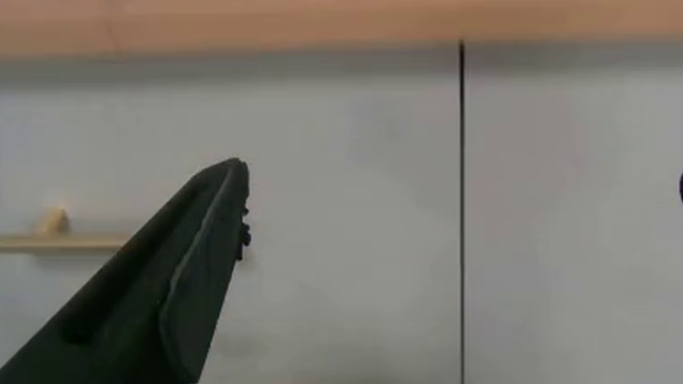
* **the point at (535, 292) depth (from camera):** 0.464 m.
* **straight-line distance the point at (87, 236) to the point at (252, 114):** 0.162 m.
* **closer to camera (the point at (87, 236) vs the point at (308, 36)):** The point at (308, 36).
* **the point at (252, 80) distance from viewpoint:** 0.339 m.
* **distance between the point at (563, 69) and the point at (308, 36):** 0.148 m.
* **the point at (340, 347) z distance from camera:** 0.524 m.
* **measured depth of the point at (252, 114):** 0.356 m.
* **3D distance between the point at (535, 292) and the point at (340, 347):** 0.179 m.
